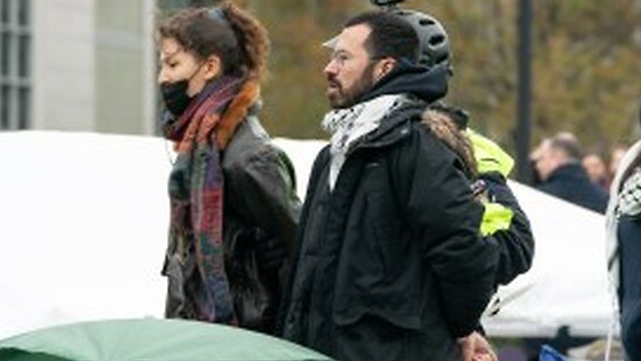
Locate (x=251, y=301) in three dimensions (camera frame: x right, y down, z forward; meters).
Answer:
(-0.20, 0.35, 8.67)

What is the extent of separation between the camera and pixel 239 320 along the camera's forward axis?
8653 mm

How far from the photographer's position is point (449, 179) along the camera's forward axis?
8.26 m

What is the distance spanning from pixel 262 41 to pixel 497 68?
39105 millimetres

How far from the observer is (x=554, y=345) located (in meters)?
14.7

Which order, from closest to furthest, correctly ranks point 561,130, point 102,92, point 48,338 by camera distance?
1. point 48,338
2. point 102,92
3. point 561,130

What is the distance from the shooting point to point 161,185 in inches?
499

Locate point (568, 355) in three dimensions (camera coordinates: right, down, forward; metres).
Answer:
(1.16, 0.82, 14.14)

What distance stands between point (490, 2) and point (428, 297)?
39675 millimetres

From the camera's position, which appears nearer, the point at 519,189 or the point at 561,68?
the point at 519,189

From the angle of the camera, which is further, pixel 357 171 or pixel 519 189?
pixel 519 189

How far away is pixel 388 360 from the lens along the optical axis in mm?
8300

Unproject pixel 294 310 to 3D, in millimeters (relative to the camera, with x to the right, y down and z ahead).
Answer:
(-72, 359, 8394)

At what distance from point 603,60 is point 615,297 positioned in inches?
1576

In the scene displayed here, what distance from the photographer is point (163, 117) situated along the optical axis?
9081mm

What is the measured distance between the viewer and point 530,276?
1385 cm

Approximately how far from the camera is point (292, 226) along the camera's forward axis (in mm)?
8594

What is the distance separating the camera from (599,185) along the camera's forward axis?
61.4 feet

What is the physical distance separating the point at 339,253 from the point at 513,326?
19.3 ft

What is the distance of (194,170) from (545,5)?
40.1 meters

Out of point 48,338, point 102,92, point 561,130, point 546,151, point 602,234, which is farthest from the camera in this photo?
point 561,130

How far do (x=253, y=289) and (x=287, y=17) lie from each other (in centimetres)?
3943

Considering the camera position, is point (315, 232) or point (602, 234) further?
point (602, 234)
